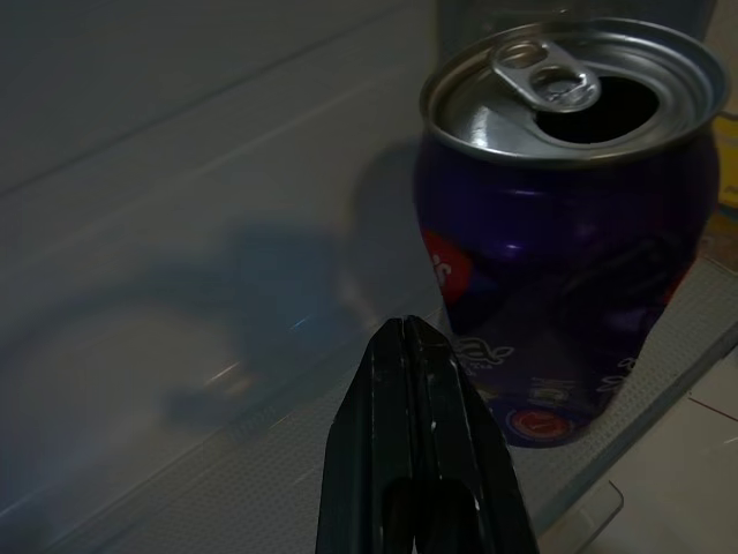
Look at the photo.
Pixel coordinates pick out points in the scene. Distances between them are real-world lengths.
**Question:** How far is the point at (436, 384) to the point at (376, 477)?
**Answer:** 2.0 cm

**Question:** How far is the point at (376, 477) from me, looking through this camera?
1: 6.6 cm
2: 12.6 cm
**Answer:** 1

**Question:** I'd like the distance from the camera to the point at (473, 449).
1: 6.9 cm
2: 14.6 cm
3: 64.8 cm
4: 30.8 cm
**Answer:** 1

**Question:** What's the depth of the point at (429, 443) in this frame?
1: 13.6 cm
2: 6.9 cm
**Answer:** 2

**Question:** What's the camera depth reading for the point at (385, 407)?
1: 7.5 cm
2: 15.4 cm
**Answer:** 1

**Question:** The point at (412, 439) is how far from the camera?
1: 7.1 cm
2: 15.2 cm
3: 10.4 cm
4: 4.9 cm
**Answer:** 1

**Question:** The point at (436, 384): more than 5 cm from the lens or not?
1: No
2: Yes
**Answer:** 2

